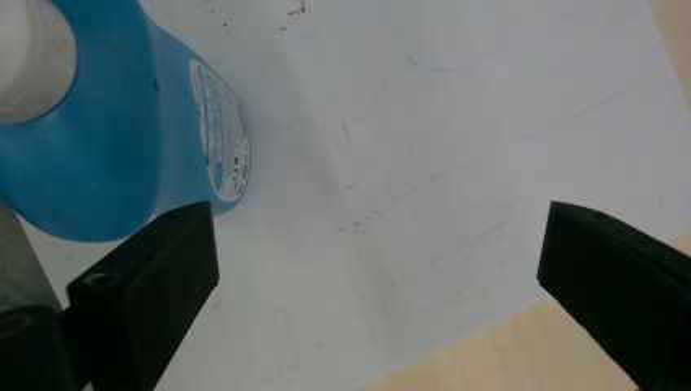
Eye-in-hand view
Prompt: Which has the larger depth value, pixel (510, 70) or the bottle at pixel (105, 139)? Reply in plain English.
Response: Between pixel (510, 70) and the bottle at pixel (105, 139), the one lying at greater depth is pixel (510, 70).

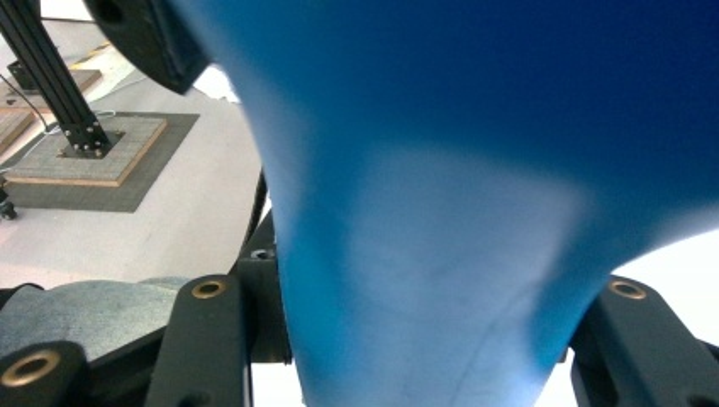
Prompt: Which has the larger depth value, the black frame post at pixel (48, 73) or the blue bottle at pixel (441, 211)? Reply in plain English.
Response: Between the black frame post at pixel (48, 73) and the blue bottle at pixel (441, 211), the one lying at greater depth is the black frame post.

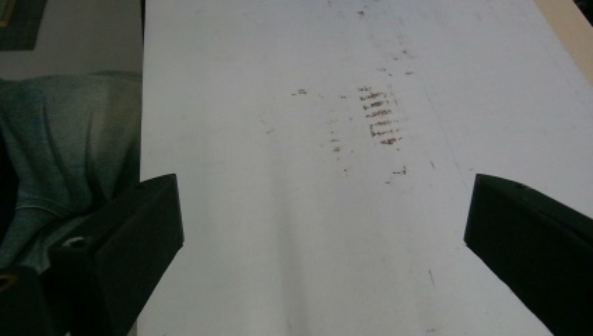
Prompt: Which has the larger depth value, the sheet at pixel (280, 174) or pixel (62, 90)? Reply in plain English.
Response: Between the sheet at pixel (280, 174) and pixel (62, 90), the one lying at greater depth is pixel (62, 90).

